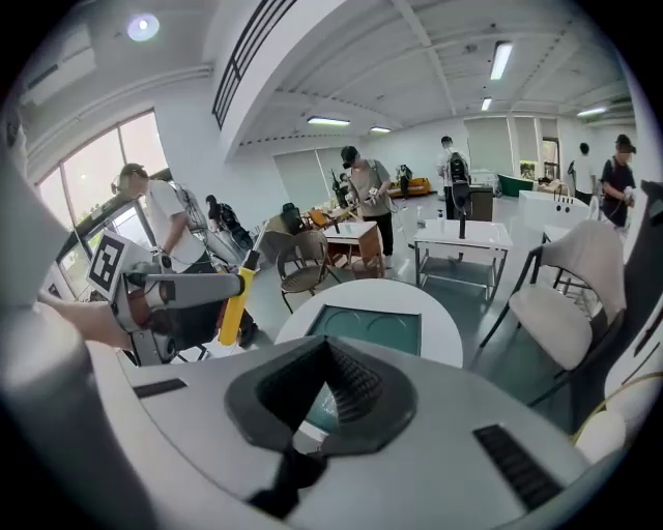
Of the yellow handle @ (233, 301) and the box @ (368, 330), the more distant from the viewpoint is the box.
